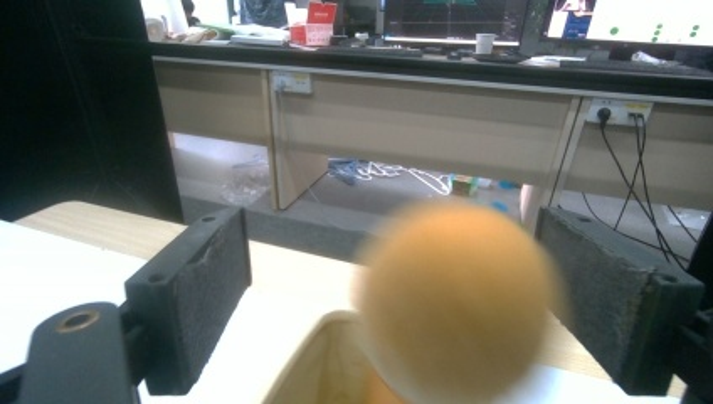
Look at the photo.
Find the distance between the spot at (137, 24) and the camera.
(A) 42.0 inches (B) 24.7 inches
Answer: A
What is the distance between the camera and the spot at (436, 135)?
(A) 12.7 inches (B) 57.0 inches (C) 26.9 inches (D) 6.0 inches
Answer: B
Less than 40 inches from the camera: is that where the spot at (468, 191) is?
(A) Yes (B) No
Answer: B
